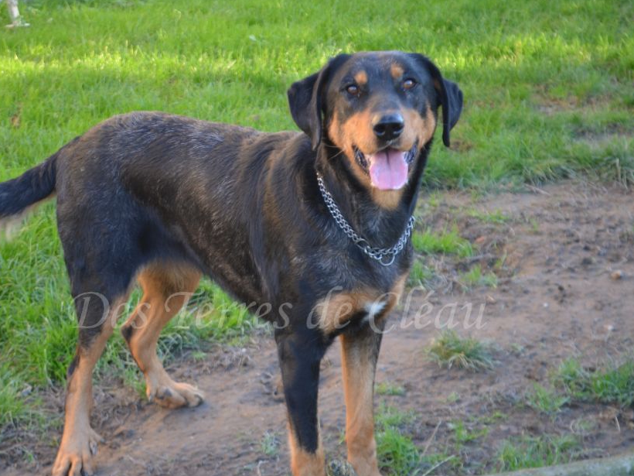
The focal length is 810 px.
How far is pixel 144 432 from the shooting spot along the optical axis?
3937mm

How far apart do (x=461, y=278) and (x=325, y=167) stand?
2104mm

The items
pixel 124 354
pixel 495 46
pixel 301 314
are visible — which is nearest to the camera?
pixel 301 314

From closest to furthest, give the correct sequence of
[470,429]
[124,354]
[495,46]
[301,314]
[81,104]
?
1. [301,314]
2. [470,429]
3. [124,354]
4. [81,104]
5. [495,46]

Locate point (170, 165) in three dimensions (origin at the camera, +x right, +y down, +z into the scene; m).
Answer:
(-0.66, -0.33, 3.67)

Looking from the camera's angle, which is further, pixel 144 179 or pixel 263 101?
pixel 263 101

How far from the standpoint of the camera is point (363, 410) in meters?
3.42

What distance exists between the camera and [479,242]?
5.51 meters

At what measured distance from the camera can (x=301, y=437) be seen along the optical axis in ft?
10.4

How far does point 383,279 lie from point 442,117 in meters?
0.80

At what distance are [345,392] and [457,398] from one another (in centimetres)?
75

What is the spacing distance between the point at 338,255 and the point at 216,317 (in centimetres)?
172

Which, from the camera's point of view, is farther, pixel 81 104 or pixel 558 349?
pixel 81 104

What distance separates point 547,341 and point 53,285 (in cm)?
279

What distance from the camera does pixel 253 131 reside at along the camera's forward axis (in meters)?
3.84

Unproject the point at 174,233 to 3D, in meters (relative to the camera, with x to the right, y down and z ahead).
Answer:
(-0.66, -0.02, 3.76)

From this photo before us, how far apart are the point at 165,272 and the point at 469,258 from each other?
2.20m

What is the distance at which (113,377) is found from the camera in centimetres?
431

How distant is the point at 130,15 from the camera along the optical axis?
937cm

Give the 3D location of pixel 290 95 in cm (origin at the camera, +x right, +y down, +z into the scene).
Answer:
(-11, -59, 336)

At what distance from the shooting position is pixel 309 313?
311 centimetres

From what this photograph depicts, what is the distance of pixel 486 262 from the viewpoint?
17.4 ft

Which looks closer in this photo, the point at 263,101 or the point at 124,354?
the point at 124,354
